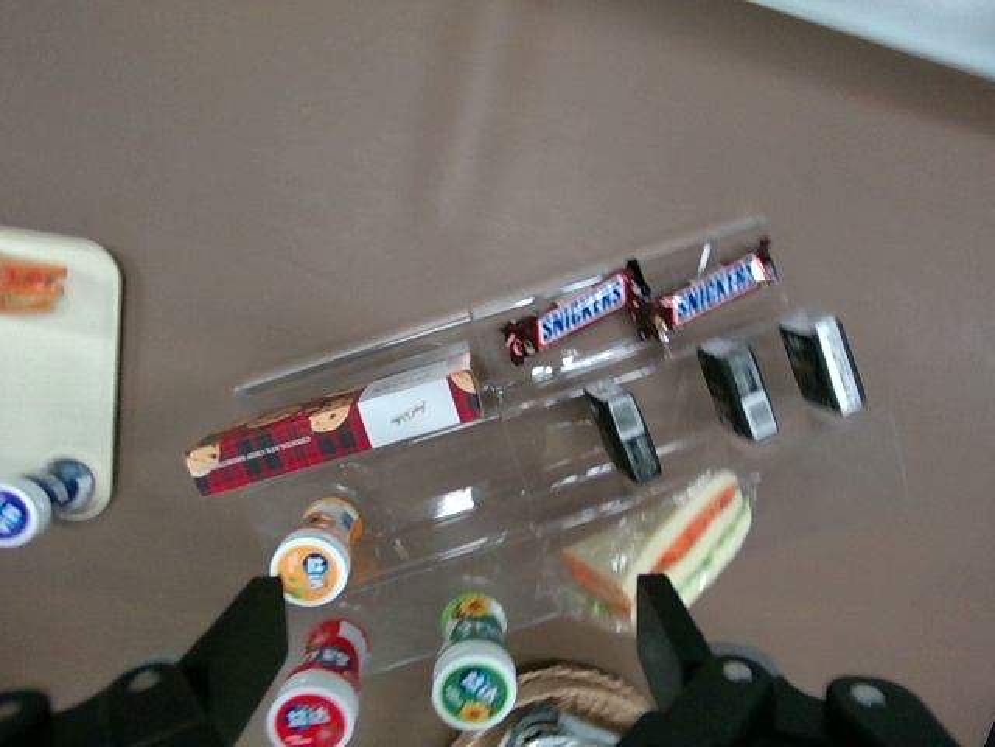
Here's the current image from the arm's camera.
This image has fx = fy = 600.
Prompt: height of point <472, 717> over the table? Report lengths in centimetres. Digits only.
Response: 23.0

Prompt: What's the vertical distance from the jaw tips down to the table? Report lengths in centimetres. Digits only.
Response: 43.4

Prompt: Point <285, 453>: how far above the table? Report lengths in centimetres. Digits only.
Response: 11.0

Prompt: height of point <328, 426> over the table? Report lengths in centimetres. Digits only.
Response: 11.0

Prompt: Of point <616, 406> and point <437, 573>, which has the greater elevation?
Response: point <616, 406>

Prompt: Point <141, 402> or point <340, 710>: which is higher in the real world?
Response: point <340, 710>

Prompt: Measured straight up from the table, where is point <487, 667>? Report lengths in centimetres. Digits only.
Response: 23.0

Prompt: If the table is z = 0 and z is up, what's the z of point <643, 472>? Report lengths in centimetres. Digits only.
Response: 14.2

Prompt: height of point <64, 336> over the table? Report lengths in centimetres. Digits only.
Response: 0.0

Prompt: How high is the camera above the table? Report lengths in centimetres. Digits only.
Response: 57.9

